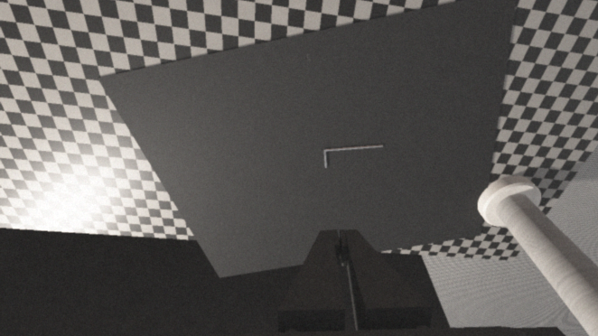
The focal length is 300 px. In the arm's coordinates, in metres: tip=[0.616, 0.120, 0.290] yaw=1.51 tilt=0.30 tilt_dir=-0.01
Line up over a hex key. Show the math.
Hex key: pixel (347, 148)
Where the gripper would land: (320, 80)
Offset right in the image ≈ 0.038 m
Offset up in the image ≈ -0.095 m
Image right, in the arm's axes = (cos(yaw), sin(yaw)) = (cos(1.51), sin(1.51)) = (0.061, 0.998)
Image up, in the arm's axes = (-sin(yaw), cos(yaw)) = (-0.998, 0.061)
Move = offset right × image right + offset up × image up = 0.038 × (0.061, 0.998) + (-0.095) × (-0.998, 0.061) = (0.097, 0.032) m
New position = tip + move = (0.616, 0.120) + (0.097, 0.032) = (0.713, 0.152) m
Distance to move = √(0.097² + 0.032²) = 0.102 m
Lined up before moving (within 0.02 m)? 0.102 ≥ 0.02, so no
